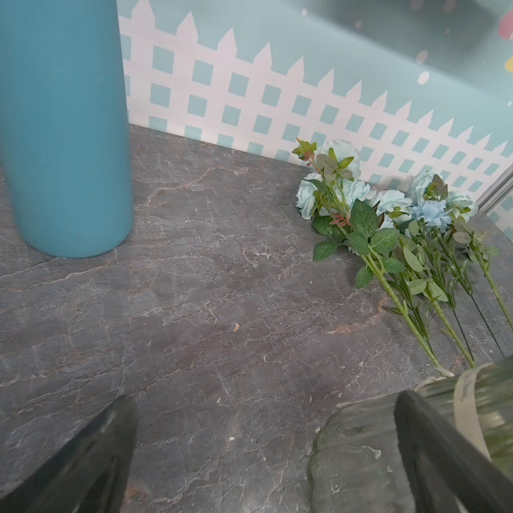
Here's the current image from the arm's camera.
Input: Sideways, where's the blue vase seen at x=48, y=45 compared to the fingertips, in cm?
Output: Something like 12.2 centimeters to the left.
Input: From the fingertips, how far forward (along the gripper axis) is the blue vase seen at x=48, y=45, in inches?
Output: Estimated 5.2 inches.
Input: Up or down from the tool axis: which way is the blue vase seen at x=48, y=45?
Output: Shift up.
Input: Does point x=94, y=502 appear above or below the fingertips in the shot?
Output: Point x=94, y=502 appears below the fingertips in the shot.
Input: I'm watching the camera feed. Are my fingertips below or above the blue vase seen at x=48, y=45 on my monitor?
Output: The fingertips appear below the blue vase seen at x=48, y=45 in the shot.
